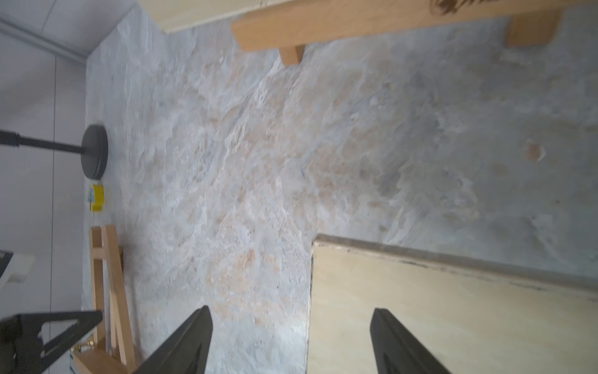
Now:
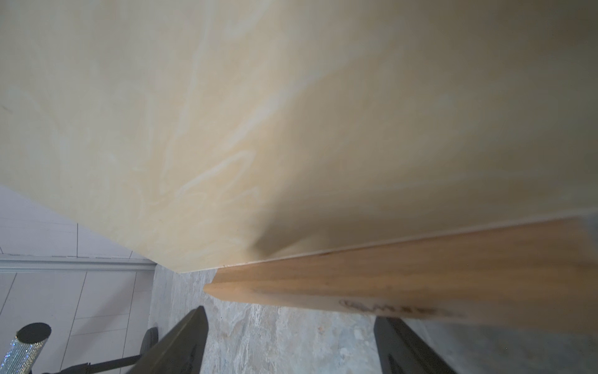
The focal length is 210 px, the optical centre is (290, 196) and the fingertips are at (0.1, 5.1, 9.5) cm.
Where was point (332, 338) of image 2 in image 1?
[346, 107]
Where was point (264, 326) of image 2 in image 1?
[269, 106]
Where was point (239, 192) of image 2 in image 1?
out of view
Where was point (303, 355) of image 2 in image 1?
[311, 123]
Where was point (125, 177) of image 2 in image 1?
out of view
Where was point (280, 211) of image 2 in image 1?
out of view
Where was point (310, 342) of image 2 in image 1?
[322, 112]
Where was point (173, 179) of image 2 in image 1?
out of view
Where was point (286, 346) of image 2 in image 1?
[293, 119]
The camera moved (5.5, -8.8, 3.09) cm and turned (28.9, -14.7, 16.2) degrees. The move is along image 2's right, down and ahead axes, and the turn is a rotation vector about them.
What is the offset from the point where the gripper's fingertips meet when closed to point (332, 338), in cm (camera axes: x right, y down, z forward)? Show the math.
Same point in image 1: (346, 107)
Lens distortion: small, but non-square pixels can throw off triangulation
Estimated depth ≈ 14.4 cm
Right of the camera ≈ 2.9 cm
Down from the camera ≈ 9.1 cm
From the fingertips = (right, down, depth) - fingertips = (2.9, 9.1, 14.4) - (0.1, 5.1, 9.5) = (2.8, 4.0, 4.9) cm
Between the fingers? no
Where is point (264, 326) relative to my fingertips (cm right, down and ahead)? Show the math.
Same point in image 1: (269, 106)
Lens distortion: small, but non-square pixels can throw off triangulation
Estimated depth ≈ 20.6 cm
Right of the camera ≈ -2.6 cm
Down from the camera ≈ 11.9 cm
From the fingertips = (right, down, depth) - fingertips = (-2.6, 11.9, 20.6) - (0.1, 5.1, 9.5) = (-2.7, 6.8, 11.1) cm
Between the fingers? no
